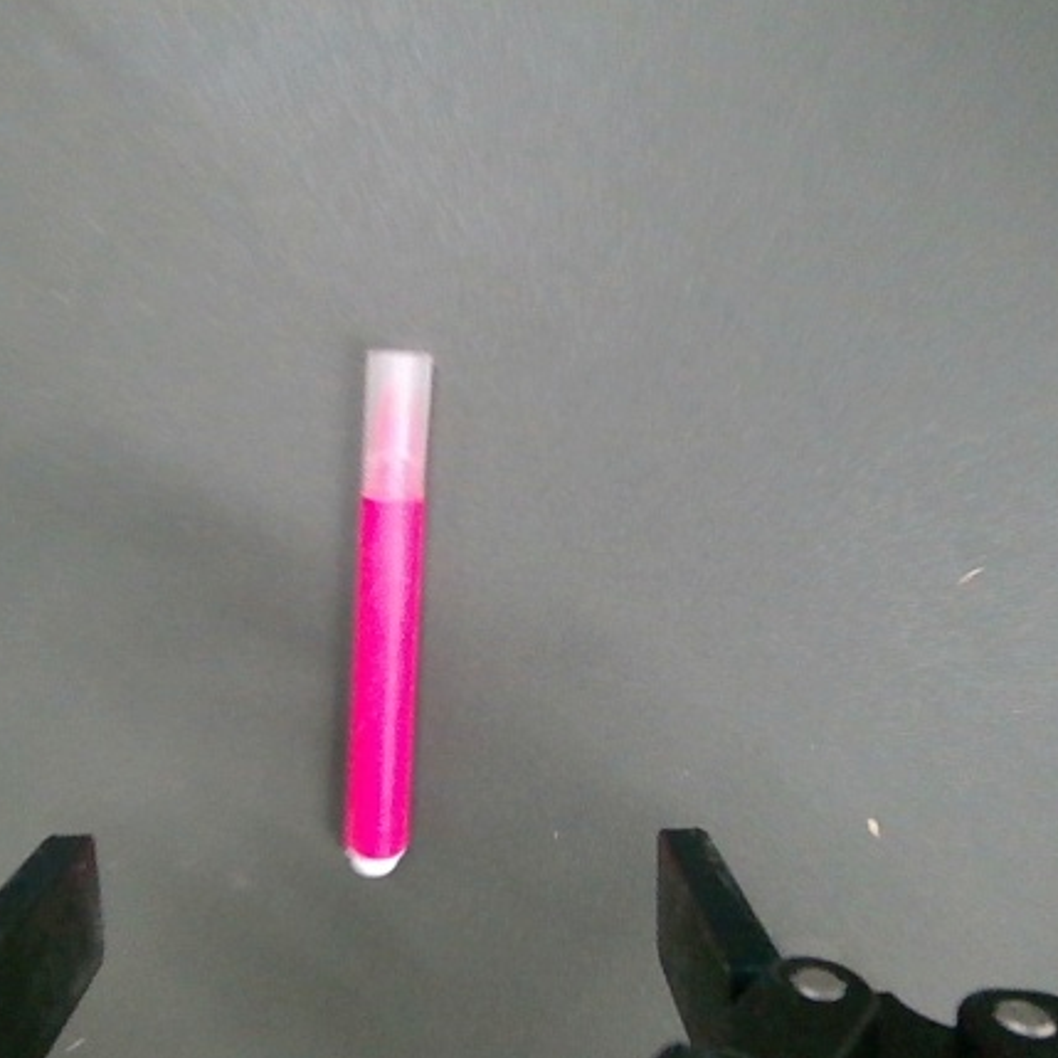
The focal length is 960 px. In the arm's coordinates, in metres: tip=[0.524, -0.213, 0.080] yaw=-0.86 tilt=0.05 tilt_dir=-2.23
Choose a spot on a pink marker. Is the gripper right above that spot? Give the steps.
Pink marker: at (381, 731)
Going straight down, the gripper lands at: (398, 741)
Error right in the picture ~ -0.004 m
Error up in the picture ~ 0.003 m
Picture right, in the arm's axes = (cos(yaw), sin(yaw)) = (cos(-0.86), sin(-0.86)) = (0.652, -0.758)
Picture up, in the arm's axes = (-sin(yaw), cos(yaw)) = (0.758, 0.652)
Move = error right * picture right + error up * picture up = -0.004 * (0.652, -0.758) + 0.003 * (0.758, 0.652) = (0.000, 0.005) m
Goal = tip + move = (0.524, -0.213) + (0.000, 0.005) = (0.524, -0.208) m
Distance to move = sqrt(0.000**2 + 0.005**2) = 0.005 m
Lined up (within 0.02 m)? 0.005 < 0.02, so yes
